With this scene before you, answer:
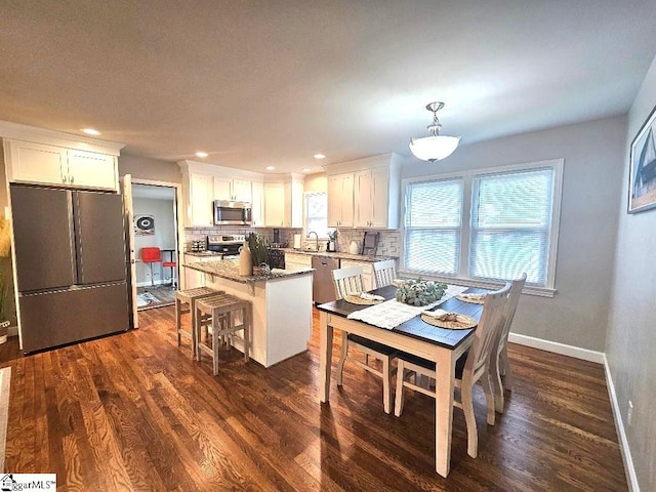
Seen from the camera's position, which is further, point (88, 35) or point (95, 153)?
point (95, 153)

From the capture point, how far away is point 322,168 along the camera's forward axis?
519 centimetres

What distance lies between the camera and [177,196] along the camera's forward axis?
4.83 meters

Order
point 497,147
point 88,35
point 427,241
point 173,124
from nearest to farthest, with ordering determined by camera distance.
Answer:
point 88,35, point 173,124, point 497,147, point 427,241

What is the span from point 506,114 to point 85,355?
16.2 ft

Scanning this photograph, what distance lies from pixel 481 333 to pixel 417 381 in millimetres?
1096

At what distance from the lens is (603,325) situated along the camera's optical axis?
291 centimetres

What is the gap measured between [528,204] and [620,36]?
2.02 m

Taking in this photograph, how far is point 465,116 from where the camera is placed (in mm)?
2721

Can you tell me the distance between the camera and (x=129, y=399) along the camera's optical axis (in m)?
2.29

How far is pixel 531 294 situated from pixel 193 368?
150 inches

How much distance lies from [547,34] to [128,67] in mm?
2525

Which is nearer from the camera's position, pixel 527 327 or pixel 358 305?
pixel 358 305

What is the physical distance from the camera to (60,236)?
3.16 metres

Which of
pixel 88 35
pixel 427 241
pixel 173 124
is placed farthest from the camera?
pixel 427 241

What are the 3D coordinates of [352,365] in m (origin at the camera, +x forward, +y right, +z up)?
(2.90, 0.25, -1.23)

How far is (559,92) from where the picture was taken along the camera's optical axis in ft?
7.31

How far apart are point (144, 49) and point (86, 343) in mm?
3359

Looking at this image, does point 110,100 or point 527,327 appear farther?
point 527,327

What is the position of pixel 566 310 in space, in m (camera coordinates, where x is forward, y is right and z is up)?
(3.10, 2.61, -0.70)

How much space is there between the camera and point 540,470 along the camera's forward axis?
1660 mm

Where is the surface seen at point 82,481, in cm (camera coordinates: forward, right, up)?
(156, -135, -130)

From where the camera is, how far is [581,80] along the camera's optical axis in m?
2.04
